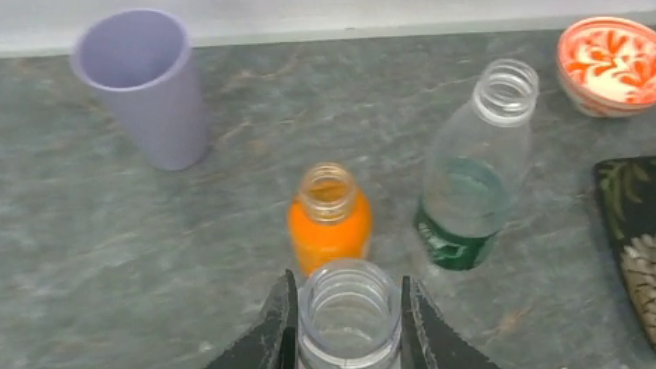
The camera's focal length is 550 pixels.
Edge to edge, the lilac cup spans 8.0 cm.
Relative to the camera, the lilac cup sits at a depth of 46.1 cm.
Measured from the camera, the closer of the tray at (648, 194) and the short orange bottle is the short orange bottle.
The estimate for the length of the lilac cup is 13.3 cm.
